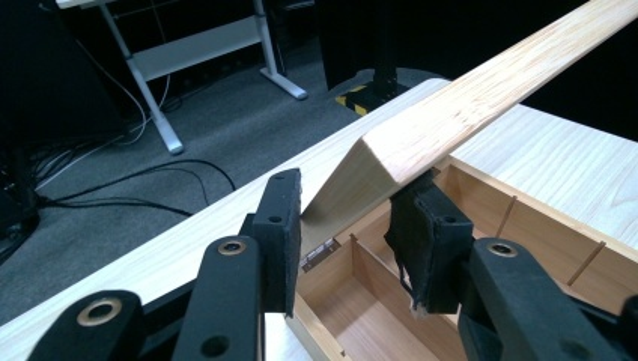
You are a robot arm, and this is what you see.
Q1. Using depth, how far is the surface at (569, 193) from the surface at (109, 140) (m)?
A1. The vector from the surface at (569, 193) to the surface at (109, 140) has a length of 2.14 metres.

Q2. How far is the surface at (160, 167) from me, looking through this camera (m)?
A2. From the lens, the surface at (160, 167) is about 1.65 metres away.

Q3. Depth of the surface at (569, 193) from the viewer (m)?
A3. Seen from the camera, the surface at (569, 193) lies at a depth of 0.39 metres.

